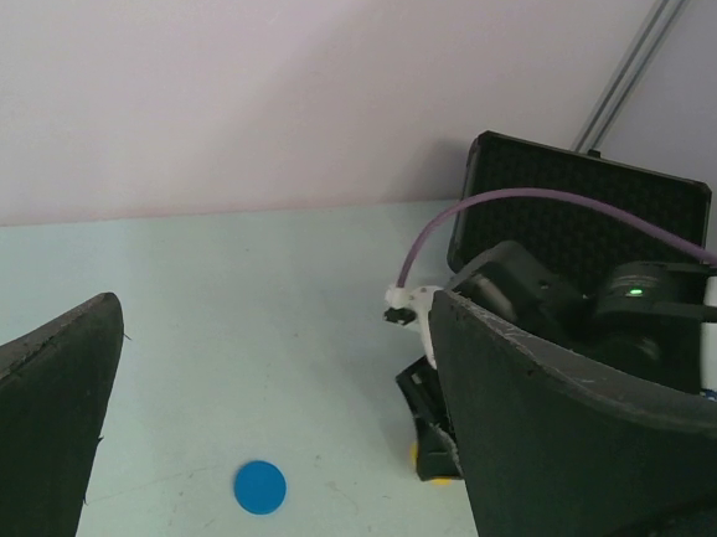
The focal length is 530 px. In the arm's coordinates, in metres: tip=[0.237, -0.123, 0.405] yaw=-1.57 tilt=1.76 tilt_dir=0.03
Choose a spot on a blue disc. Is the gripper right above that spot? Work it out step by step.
Blue disc: pixel (257, 480)
Where the gripper would land: below the picture
Offset right in the picture ≈ 0.041 m
Offset up in the picture ≈ 0.143 m
Picture right, in the arm's axes = (cos(yaw), sin(yaw)) = (cos(-1.57), sin(-1.57)) = (0.001, -1.000)
Picture up, in the arm's axes = (-sin(yaw), cos(yaw)) = (1.000, 0.001)
Move = offset right × picture right + offset up × picture up = 0.041 × (0.001, -1.000) + 0.143 × (1.000, 0.001) = (0.143, -0.041) m
Goal = tip + move = (0.237, -0.123) + (0.143, -0.041) = (0.380, -0.164) m
Length of the move = √(0.143² + (-0.041)²) = 0.149 m
Lined up (within 0.02 m)? 0.149 ≥ 0.02, so no
